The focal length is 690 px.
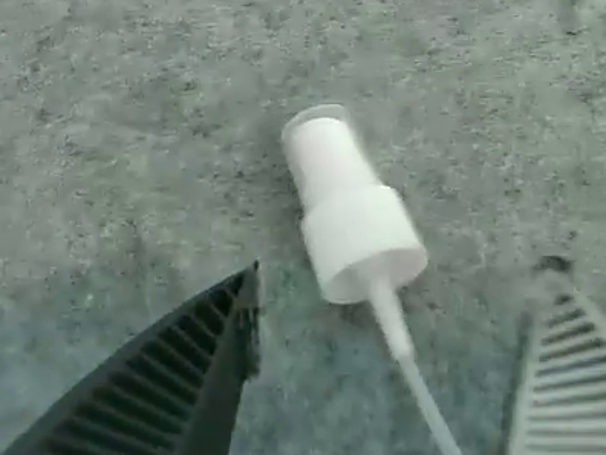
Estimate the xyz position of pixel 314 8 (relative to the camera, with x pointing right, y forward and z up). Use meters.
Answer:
(0.003, 0.184, 0.059)

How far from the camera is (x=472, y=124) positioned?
0.551 feet

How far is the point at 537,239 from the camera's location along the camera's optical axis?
156 mm

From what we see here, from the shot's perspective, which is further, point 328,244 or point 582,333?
point 328,244

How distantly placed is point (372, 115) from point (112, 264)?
0.234ft

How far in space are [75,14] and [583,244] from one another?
5.51 inches

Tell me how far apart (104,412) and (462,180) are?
9.9 cm

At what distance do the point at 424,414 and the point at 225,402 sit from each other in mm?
45

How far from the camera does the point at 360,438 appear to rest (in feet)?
0.452

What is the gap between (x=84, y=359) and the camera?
0.143 metres

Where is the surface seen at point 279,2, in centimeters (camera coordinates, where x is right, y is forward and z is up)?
(-0.6, 18.5, 6.1)

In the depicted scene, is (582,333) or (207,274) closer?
(582,333)

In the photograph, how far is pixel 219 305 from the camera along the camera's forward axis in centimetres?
12.4

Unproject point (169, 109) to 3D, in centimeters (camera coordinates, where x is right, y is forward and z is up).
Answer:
(-3.3, 17.0, 2.9)

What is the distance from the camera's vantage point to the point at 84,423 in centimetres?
9.3

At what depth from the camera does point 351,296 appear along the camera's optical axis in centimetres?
14.3

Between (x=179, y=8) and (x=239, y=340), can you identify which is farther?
(x=179, y=8)

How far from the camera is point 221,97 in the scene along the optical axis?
0.562 feet

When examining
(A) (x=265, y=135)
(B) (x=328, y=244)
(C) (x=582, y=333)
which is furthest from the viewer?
(A) (x=265, y=135)

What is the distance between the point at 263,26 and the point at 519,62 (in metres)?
0.067

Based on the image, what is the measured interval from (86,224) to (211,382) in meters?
0.066

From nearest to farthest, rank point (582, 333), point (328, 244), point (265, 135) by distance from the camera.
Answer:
1. point (582, 333)
2. point (328, 244)
3. point (265, 135)

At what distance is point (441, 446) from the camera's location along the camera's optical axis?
0.137 m
